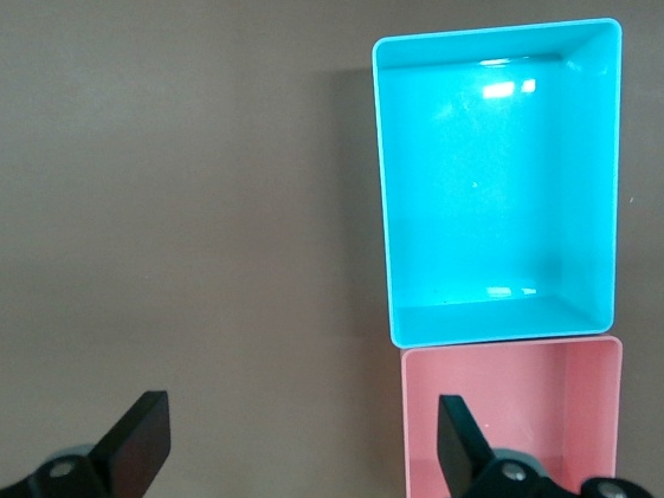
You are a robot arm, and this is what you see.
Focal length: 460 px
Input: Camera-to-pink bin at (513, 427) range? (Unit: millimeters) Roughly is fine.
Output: 623 millimeters
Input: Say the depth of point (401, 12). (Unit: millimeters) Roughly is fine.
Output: 527 millimeters
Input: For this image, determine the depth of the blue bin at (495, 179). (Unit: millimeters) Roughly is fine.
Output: 560 millimeters
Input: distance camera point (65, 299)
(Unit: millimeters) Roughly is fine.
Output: 609 millimeters
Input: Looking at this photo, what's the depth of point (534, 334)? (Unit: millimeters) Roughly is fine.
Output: 490 millimeters
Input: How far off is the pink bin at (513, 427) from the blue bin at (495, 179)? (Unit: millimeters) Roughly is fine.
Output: 339 millimeters
